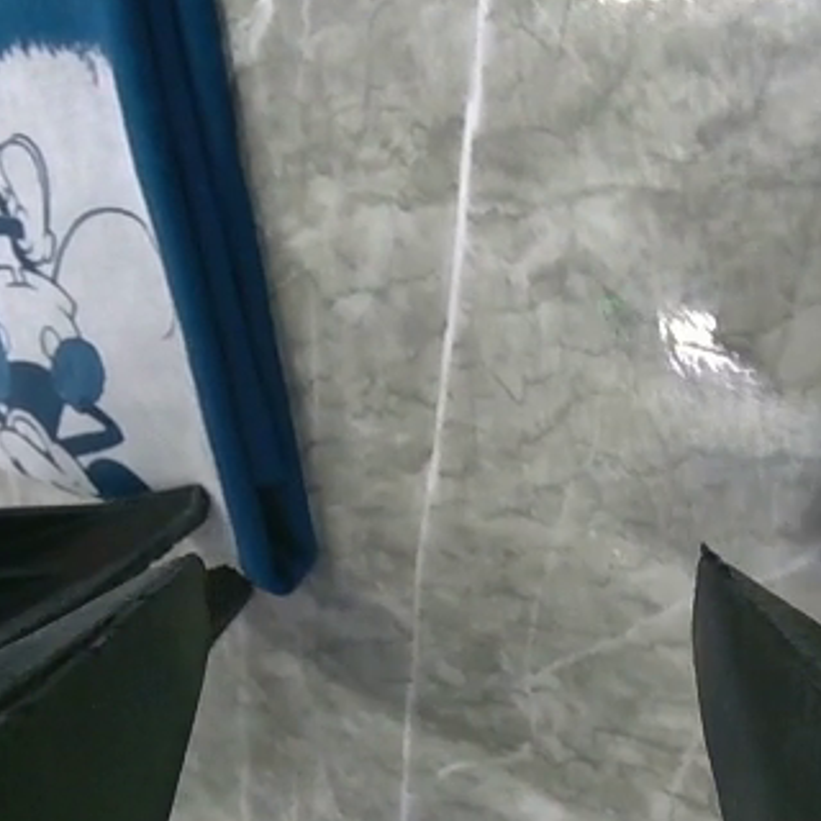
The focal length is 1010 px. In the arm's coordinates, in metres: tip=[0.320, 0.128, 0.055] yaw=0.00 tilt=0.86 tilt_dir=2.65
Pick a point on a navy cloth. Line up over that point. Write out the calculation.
Navy cloth: pixel (3, 8)
Where the gripper would land: (632, 480)
Offset right in the image: about -0.177 m
Offset up in the image: about 0.067 m
Image right, in the arm's axes = (cos(yaw), sin(yaw)) = (cos(0.00), sin(0.00)) = (1.000, 0.000)
Image up, in the arm's axes = (-sin(yaw), cos(yaw)) = (0.000, 1.000)
Move = offset right * image right + offset up * image up = -0.177 * (1.000, 0.000) + 0.067 * (0.000, 1.000) = (-0.177, 0.067) m
Target = tip + move = (0.320, 0.128) + (-0.177, 0.067) = (0.143, 0.195) m
Length of the move = sqrt((-0.177)^2 + 0.067^2) = 0.189 m
Lined up already (within 0.02 m)? 0.189 >= 0.02, so no
